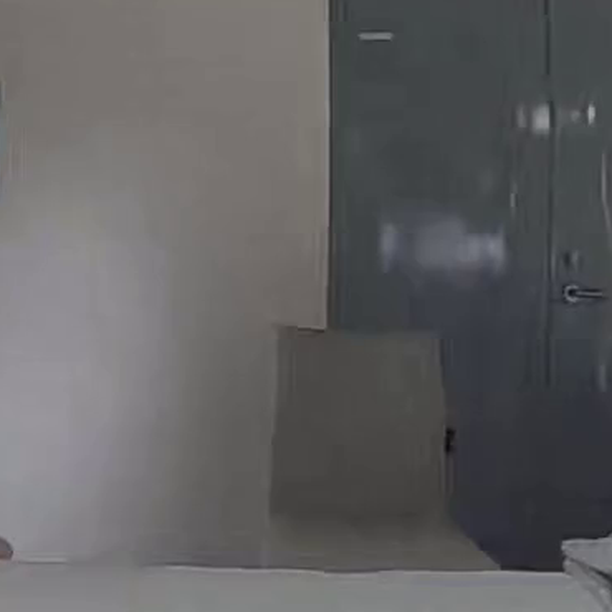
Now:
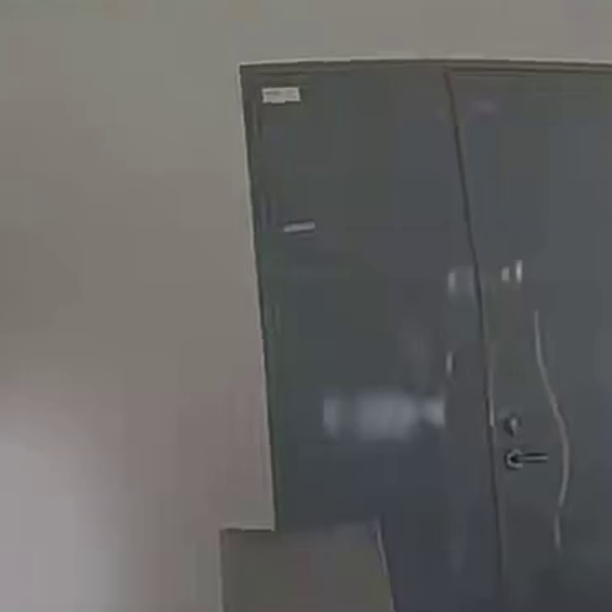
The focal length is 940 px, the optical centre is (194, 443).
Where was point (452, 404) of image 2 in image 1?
[512, 239]
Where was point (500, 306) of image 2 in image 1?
[572, 138]
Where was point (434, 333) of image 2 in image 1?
[503, 156]
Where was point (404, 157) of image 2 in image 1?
out of view
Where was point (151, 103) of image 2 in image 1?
out of view
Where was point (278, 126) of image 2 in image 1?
out of view
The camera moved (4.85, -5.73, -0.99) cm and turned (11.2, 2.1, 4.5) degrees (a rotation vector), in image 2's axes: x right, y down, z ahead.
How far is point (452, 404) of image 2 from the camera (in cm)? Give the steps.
In image 1: (512, 239)
Lens distortion: too large to triangulate
Estimated depth ≈ 292.9 cm
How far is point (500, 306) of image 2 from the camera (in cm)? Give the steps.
In image 1: (572, 138)
Lens distortion: too large to triangulate
Estimated depth ≈ 294.9 cm
